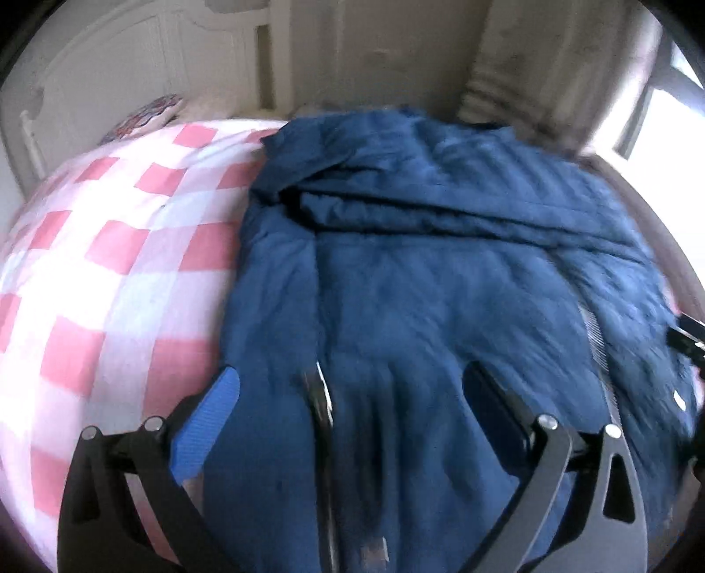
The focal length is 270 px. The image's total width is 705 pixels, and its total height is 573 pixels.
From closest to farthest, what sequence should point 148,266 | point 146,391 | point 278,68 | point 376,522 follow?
point 376,522, point 146,391, point 148,266, point 278,68

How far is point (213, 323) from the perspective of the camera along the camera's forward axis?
0.16 m

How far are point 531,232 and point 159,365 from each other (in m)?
0.30

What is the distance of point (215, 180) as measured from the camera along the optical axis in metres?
0.27

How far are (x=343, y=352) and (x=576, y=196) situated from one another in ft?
1.00

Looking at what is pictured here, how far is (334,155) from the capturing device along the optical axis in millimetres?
196

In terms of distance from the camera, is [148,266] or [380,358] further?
[148,266]

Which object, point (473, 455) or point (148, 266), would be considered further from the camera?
point (148, 266)

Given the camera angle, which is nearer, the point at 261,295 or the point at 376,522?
the point at 376,522

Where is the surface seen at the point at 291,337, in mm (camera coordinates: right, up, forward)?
(-33, -25, 142)

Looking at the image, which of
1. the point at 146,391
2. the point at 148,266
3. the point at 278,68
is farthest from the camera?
the point at 278,68

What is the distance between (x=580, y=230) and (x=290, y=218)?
0.27 meters

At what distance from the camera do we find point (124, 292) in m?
0.17

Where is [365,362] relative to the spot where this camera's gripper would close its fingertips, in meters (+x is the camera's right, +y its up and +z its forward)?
(0.007, -0.002, 0.008)

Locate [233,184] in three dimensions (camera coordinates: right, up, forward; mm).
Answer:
(-131, 117, 261)

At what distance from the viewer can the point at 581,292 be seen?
0.17m

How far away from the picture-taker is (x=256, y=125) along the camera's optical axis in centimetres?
36.5

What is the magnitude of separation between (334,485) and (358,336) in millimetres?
80

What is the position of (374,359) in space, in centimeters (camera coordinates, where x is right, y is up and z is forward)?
(1.1, -3.6, 14.0)

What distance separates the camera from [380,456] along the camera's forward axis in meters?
0.11

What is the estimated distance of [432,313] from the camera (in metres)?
0.15

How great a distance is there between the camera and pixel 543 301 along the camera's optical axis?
6.37 inches

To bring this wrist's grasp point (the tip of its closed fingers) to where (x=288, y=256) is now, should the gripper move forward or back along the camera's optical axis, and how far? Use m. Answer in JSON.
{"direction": "forward", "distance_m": 0.043}

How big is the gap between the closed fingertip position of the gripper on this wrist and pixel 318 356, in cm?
2.0

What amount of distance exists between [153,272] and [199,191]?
116 millimetres

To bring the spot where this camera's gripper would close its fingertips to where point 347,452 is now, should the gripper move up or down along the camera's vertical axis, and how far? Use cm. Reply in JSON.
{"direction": "down", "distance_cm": 4.1}

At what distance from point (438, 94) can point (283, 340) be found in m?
1.23
